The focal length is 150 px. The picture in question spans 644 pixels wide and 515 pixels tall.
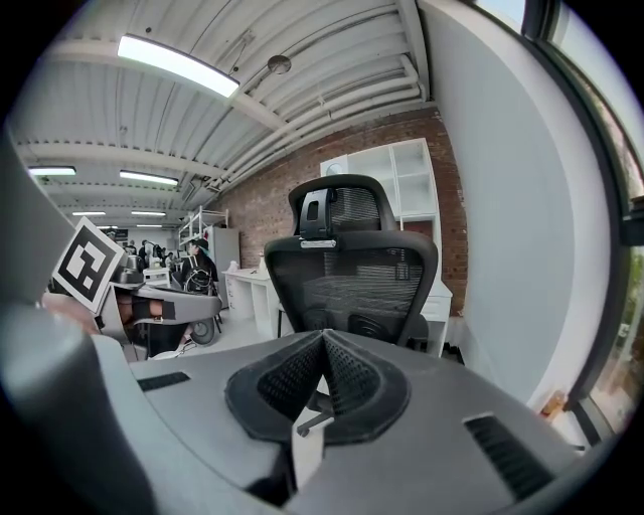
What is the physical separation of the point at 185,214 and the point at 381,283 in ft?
19.086

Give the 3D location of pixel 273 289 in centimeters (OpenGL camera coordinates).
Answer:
(-56.3, -37.6, -159.9)

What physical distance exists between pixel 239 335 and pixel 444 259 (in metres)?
2.406

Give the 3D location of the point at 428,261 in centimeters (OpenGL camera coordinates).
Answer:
(22.3, -1.3, -29.0)

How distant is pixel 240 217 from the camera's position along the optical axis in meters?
2.832

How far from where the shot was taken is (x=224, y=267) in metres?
2.465

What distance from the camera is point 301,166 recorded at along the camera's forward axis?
1.976 meters

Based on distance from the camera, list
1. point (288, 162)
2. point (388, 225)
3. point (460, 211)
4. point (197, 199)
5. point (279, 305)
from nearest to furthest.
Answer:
point (388, 225) < point (460, 211) < point (279, 305) < point (288, 162) < point (197, 199)

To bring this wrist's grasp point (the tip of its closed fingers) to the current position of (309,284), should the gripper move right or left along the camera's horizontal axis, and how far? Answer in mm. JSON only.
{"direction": "left", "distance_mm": 42}

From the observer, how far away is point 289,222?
6.954 ft

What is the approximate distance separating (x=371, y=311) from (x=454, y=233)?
1.315 m

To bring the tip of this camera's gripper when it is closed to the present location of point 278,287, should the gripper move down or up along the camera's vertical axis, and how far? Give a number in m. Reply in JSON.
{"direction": "down", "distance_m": 0.064}

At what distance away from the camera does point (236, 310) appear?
2.054 meters

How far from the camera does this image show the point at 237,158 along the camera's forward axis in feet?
8.212

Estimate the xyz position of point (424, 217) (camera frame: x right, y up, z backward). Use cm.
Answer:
(80.8, 30.3, -108.8)

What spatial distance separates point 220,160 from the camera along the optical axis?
2437 millimetres

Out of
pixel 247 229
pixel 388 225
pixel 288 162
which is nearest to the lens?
pixel 388 225

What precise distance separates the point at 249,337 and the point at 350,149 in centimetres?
258.7

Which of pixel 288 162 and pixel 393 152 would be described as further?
pixel 288 162

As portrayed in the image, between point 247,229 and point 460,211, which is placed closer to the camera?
point 460,211

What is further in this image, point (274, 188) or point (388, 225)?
point (274, 188)

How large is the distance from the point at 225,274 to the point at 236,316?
67.4cm

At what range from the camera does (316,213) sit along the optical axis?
0.354 metres

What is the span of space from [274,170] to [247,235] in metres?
1.310

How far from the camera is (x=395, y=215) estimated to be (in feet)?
3.688

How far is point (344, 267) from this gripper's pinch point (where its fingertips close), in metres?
0.304

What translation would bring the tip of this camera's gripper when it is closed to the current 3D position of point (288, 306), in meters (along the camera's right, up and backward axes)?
(-0.129, -0.139, -0.438)
